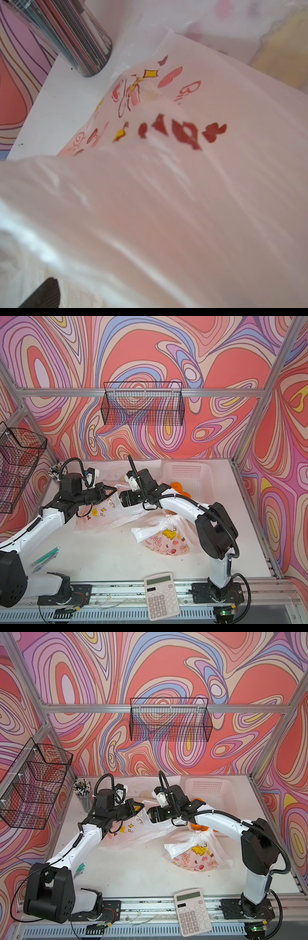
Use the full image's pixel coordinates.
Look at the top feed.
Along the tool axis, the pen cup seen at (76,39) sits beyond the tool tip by 12.2 inches.
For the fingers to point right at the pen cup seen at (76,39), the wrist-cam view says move up.
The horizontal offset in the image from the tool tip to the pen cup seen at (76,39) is 4.0 inches left.
